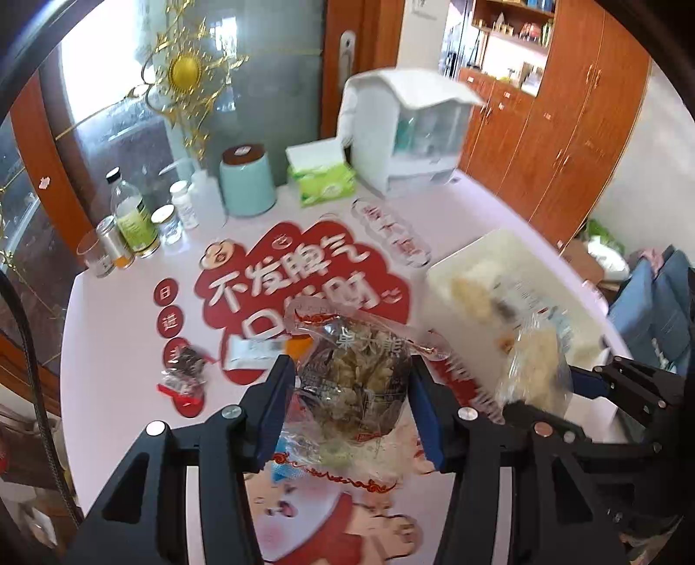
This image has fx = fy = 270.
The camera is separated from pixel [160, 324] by 361 mm.
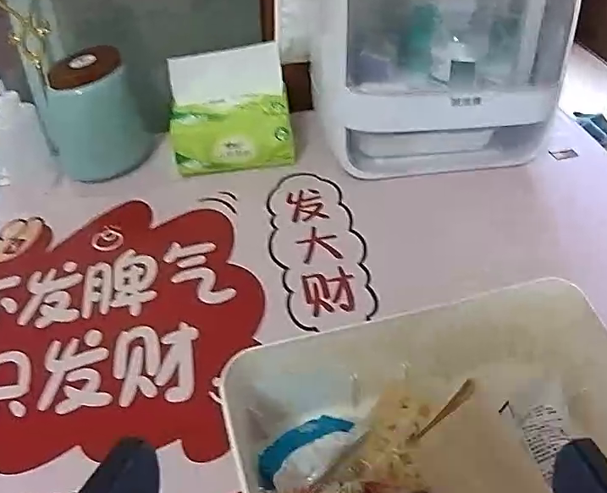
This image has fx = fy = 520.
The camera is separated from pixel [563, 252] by 463 mm.
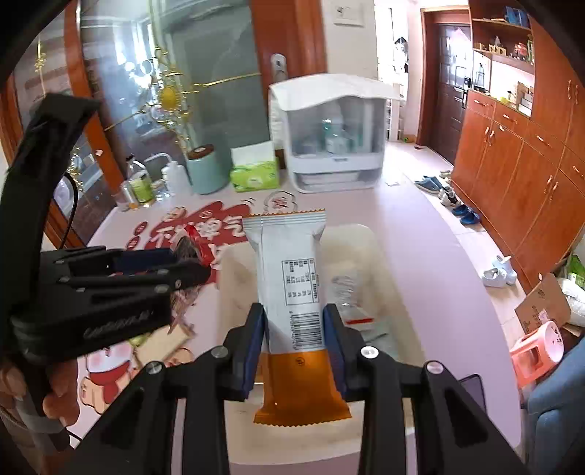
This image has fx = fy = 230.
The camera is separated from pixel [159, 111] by 516 mm.
